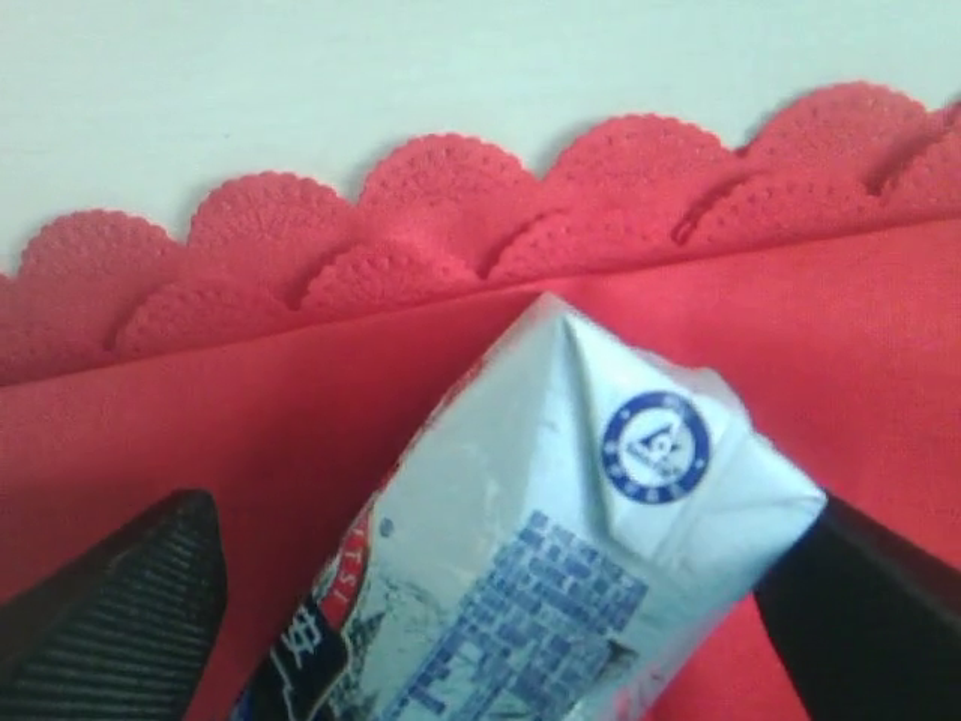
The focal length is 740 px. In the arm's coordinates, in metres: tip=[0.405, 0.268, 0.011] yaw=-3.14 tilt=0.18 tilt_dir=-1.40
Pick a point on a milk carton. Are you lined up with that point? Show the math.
Milk carton: pixel (557, 556)
Going straight down, the gripper lands at: (487, 538)
Offset right in the image ≈ 0.009 m
Offset up in the image ≈ 0.009 m (measured parallel to the ground, though from here the point appears below the landing spot)
Image right, in the arm's axes = (cos(yaw), sin(yaw)) = (cos(-3.14), sin(-3.14)) = (-1.000, -0.002)
Image up, in the arm's axes = (-sin(yaw), cos(yaw)) = (0.002, -1.000)
Move = offset right · image right + offset up · image up = 0.009 · (-1.000, -0.002) + 0.009 · (0.002, -1.000) = (-0.009, -0.009) m
Goal = tip + move = (0.405, 0.268) + (-0.009, -0.009) = (0.396, 0.259) m
Distance to move = √((-0.009)² + (-0.009)²) = 0.013 m
Lined up (within 0.02 m)? 0.013 < 0.02, so yes
